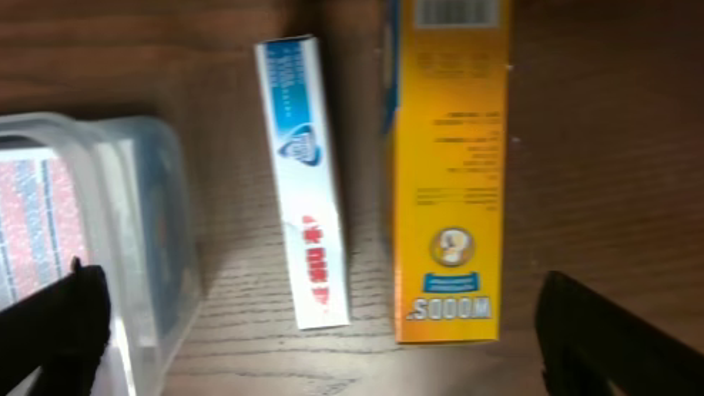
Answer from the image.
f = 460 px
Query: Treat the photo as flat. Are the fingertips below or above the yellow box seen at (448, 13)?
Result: below
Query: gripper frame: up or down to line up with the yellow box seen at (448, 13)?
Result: up
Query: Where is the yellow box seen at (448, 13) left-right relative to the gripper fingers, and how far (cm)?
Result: 4.4 cm right
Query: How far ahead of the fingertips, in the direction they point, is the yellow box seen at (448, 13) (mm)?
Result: 96 mm
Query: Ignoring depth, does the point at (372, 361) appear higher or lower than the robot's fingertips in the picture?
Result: lower
